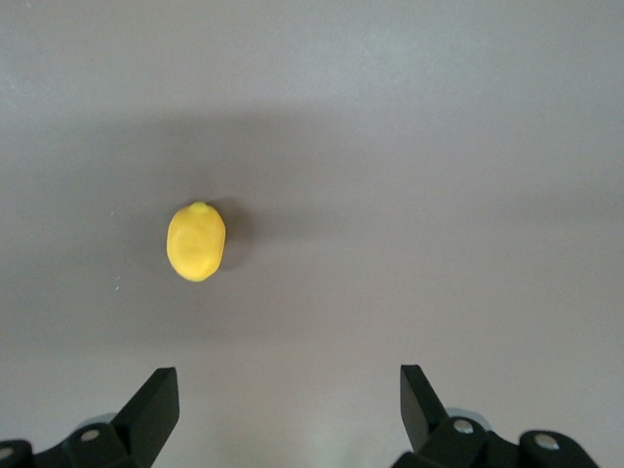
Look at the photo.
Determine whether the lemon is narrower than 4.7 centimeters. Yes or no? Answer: No.
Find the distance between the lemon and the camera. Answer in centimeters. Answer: About 40.1 centimeters.
